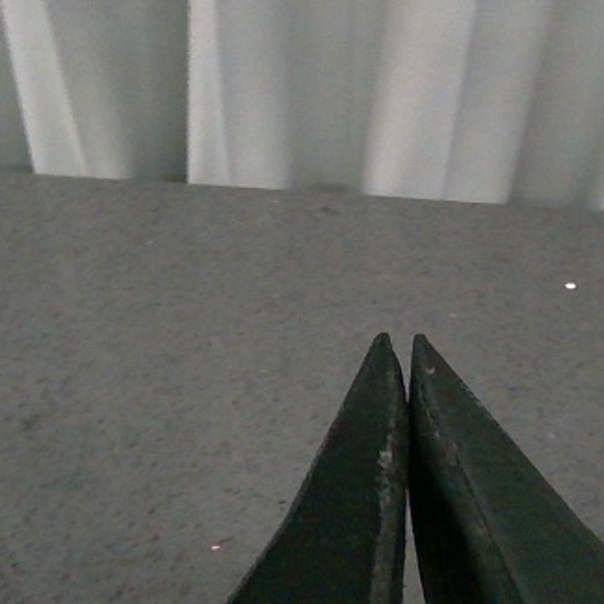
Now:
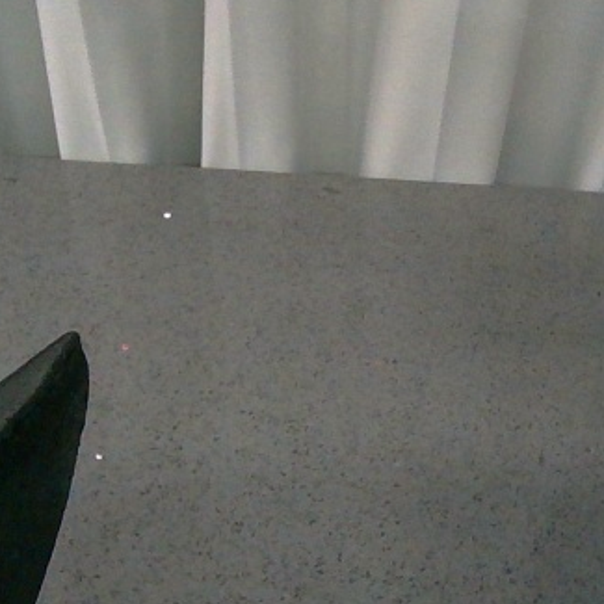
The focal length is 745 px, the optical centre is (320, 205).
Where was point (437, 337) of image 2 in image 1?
hidden
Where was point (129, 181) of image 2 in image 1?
[108, 199]
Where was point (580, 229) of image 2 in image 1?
[603, 257]
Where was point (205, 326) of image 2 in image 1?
[188, 380]
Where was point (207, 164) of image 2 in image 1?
[194, 179]
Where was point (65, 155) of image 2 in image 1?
[39, 169]
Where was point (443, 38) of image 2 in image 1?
[455, 47]
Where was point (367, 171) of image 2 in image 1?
[369, 189]
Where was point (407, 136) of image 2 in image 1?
[414, 151]
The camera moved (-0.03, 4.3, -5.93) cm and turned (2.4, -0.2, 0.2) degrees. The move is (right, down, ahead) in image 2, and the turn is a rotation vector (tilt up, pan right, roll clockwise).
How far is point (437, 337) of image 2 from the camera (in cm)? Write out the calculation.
Match in image 1: hidden, so can't triangulate
Estimated depth ≈ 50.4 cm
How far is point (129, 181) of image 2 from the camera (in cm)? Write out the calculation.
Match in image 1: (108, 199)
Lens distortion: small
With the camera's turn undone = (108, 199) rotated by (-2.4, 0.2, -0.2) degrees = (111, 231)
Disparity in y = 231 − 181 = 50 px
Pixels from centre = 231 − 205 = 26 px
Depth = (focal length × move down − pixels from centre × move ahead) / disparity = (745 × 4.3 − 26 × (-5.93)) / 50 = (3203.5 − (-154.18)) / 50 = 3357.68 / 50 = 67.2 cm
